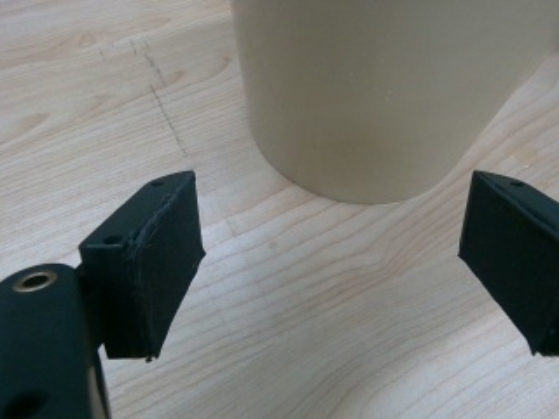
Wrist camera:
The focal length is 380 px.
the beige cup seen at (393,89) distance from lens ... 13.0 cm
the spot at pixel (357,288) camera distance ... 17.8 cm
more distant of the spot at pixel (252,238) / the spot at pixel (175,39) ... The spot at pixel (175,39)
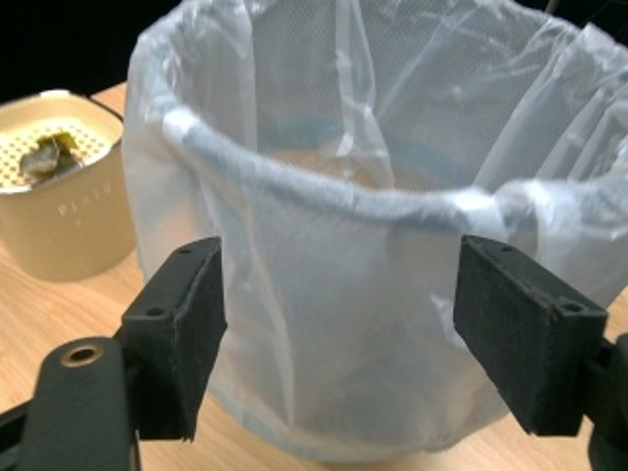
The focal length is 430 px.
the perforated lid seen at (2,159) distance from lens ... 39.0 cm
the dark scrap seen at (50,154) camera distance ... 36.5 cm
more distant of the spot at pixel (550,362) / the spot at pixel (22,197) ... The spot at pixel (22,197)
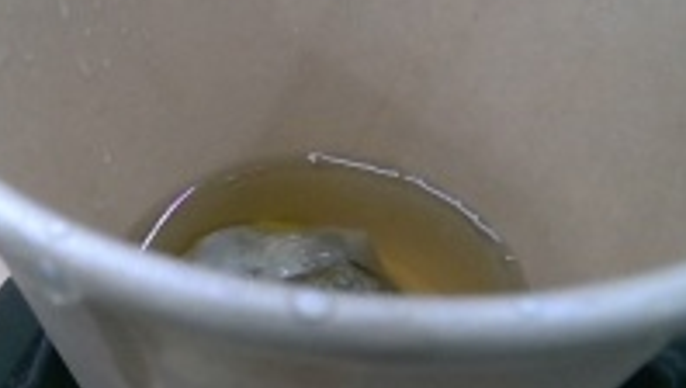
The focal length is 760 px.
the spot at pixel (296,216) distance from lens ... 11.7 cm
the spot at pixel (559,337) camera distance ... 3.6 cm
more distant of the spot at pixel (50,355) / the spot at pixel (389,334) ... The spot at pixel (50,355)
